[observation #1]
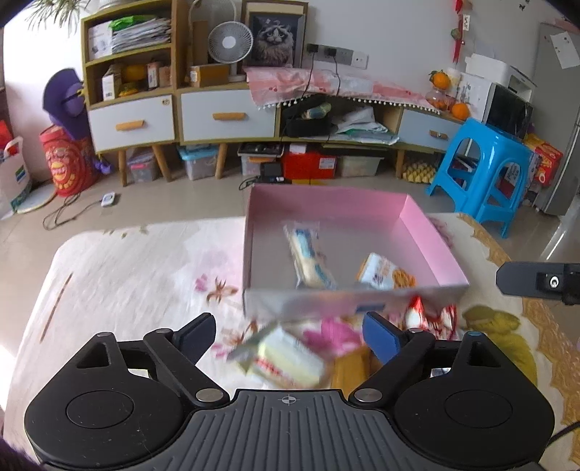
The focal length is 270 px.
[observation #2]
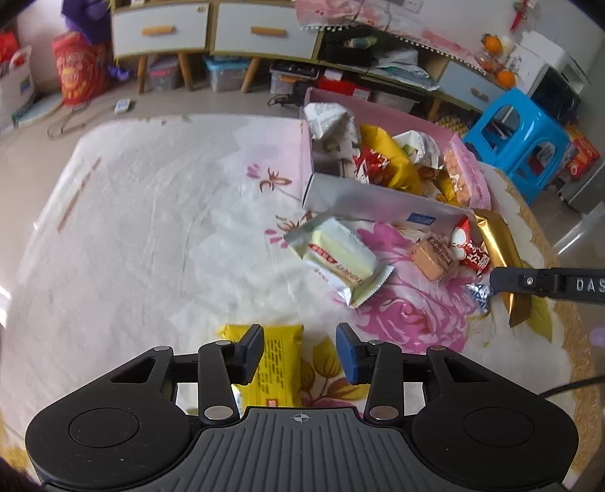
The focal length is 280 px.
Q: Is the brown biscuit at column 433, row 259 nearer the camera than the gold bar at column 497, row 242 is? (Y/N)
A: N
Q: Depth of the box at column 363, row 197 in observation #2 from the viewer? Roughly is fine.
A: ~25 centimeters
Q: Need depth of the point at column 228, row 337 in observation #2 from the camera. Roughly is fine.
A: ~19 centimeters
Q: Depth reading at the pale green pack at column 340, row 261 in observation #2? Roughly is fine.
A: ~24 centimeters
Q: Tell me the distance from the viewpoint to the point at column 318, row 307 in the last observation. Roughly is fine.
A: ~23 centimeters
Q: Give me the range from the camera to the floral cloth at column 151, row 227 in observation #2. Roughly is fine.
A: ~23 centimeters
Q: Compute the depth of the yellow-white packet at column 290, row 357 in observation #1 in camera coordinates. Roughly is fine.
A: ~22 centimeters
